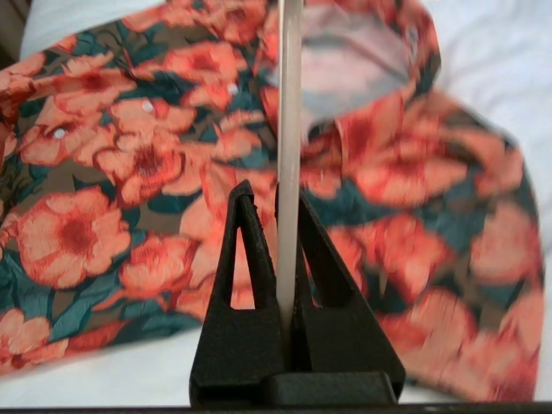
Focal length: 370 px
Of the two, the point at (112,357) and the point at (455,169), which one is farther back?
point at (455,169)

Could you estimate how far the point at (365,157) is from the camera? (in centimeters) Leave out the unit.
35.2

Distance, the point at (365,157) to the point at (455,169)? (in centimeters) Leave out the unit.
7.7

